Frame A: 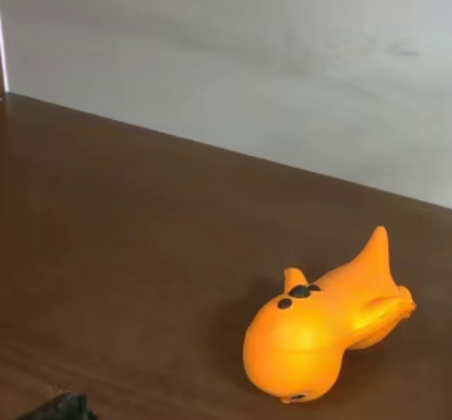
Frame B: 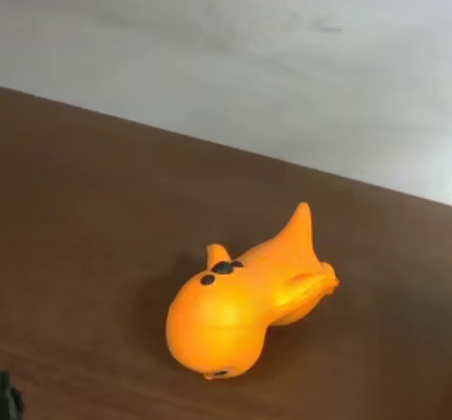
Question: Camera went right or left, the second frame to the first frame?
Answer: Left

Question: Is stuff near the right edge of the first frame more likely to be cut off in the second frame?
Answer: No

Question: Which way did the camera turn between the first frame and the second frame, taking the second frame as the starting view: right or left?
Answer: Left

